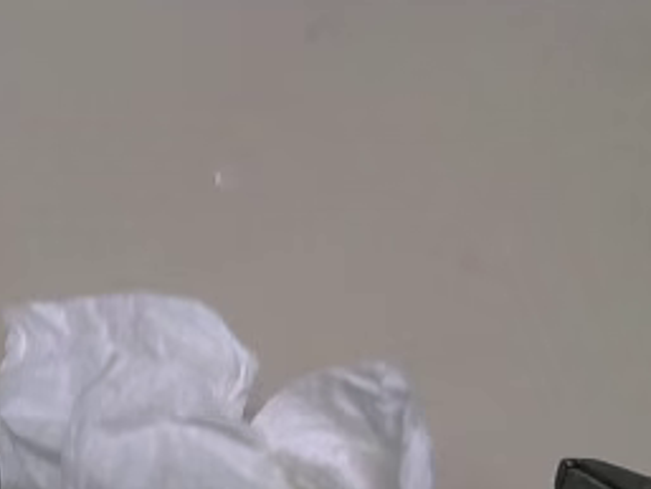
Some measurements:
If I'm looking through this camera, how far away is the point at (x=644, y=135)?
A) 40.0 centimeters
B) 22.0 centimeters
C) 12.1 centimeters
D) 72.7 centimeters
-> B
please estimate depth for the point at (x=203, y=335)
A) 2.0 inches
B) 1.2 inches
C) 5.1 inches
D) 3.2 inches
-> C
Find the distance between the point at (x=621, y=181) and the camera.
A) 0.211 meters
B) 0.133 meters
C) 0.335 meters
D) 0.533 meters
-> A
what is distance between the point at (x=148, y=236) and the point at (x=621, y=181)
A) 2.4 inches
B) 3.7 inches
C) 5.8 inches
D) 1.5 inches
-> B
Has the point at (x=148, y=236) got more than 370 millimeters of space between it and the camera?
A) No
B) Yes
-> A
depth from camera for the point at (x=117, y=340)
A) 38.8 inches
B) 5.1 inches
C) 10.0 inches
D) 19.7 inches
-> B
